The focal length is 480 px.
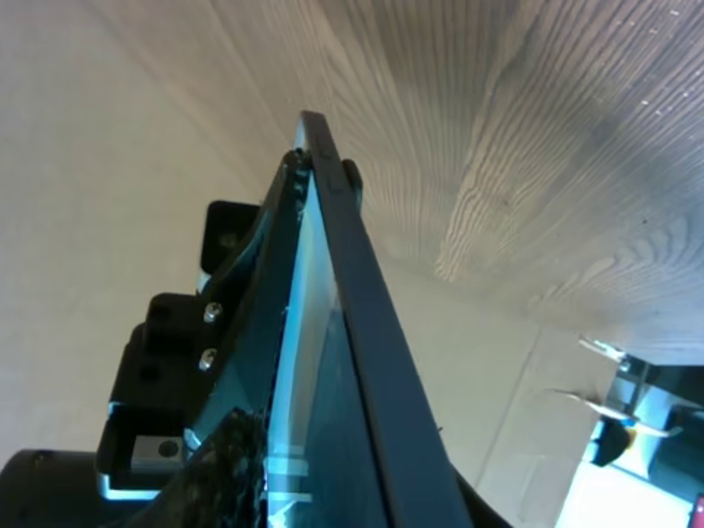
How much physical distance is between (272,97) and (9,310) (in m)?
0.361

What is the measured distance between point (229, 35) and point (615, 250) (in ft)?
1.326

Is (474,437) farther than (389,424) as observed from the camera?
Yes

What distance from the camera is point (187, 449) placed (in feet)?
0.464

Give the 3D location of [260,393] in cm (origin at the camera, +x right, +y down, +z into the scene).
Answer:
(-2.5, 3.5, 12.8)

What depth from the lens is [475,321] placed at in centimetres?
96.1

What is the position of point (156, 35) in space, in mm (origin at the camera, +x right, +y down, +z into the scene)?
(-185, -215, 437)

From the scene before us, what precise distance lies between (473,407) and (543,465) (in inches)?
6.37

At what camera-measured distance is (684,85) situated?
246 millimetres

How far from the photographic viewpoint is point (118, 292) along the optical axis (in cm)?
66.0

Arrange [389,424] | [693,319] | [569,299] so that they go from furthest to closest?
[569,299] → [693,319] → [389,424]

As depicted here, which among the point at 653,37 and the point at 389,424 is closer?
the point at 389,424

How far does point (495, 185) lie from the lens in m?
0.449

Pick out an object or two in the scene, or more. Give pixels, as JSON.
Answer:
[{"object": "phone", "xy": [341, 323]}]

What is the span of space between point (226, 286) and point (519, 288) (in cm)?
68.0

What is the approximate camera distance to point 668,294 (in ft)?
1.733

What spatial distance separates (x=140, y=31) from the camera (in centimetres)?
44.1

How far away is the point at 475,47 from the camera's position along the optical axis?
0.917 feet
